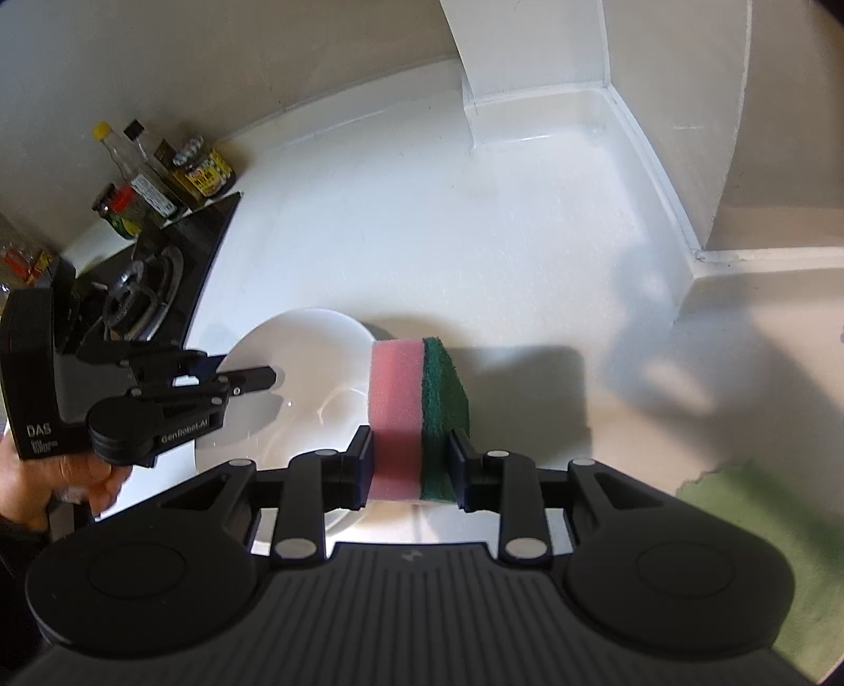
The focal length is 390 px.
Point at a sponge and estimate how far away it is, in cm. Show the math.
Pixel: (417, 396)
Edges: (419, 340), (419, 499)
Span in the image = 499 − 340 = 159 px
True span ≈ 5.6 cm
Depth = focal length × true span ÷ span in the image = 390 × 5.6 ÷ 159 = 13.7 cm
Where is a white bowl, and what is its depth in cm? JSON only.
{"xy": [317, 351], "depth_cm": 27.1}
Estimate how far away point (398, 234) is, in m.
0.322
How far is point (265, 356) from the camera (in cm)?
27.5
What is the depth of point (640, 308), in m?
0.223
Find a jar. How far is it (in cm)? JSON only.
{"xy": [206, 170], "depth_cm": 49.2}
